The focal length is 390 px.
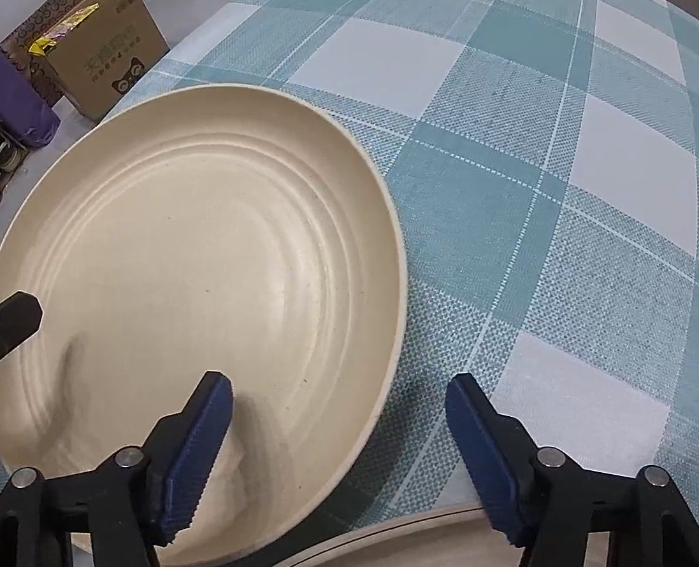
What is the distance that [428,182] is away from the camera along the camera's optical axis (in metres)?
0.16

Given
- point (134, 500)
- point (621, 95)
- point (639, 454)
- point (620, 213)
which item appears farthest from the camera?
point (621, 95)

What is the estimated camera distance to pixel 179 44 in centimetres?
22.1

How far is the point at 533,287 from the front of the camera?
0.446 ft

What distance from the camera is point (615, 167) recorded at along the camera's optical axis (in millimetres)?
150

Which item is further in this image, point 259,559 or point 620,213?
point 620,213

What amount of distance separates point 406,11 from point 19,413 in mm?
312

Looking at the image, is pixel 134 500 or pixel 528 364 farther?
pixel 528 364

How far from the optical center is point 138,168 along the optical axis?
6.57 inches

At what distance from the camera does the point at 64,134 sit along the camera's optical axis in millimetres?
894

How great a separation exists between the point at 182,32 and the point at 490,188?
130.7cm

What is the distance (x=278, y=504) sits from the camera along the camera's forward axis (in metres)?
0.10

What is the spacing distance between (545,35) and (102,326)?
0.29 metres

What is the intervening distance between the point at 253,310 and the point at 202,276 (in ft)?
0.09

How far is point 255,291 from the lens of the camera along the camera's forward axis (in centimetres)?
14.6

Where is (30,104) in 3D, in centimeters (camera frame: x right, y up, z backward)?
(-96.1, 54.7, -79.0)

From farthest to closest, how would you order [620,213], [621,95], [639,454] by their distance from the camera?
[621,95], [620,213], [639,454]

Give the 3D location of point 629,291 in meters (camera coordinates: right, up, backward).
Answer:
(0.115, -0.003, -0.130)

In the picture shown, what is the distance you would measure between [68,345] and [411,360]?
0.489 feet

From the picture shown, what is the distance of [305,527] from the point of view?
0.12 metres

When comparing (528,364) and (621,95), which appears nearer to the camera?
(528,364)

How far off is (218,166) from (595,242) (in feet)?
0.54

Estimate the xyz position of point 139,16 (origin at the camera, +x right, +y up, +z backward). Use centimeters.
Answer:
(-55.5, 71.7, -74.9)
